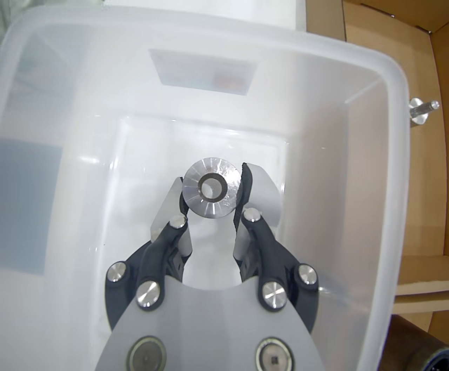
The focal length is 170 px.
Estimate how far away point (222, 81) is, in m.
0.105
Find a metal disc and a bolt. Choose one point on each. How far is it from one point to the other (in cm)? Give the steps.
Metal disc: at (211, 183), depth ≈ 10.9 cm
Bolt: at (273, 293), depth ≈ 5.6 cm
Gap in the image plane ≈ 4.3 cm
Depth gap = 10.9 − 5.6 = 5.3 cm
Distance = √(gap in the image plane² + depth gap²) = √(4.3² + 5.3²) = 6.8 cm
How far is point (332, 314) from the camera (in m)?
0.090
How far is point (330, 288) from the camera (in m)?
0.096
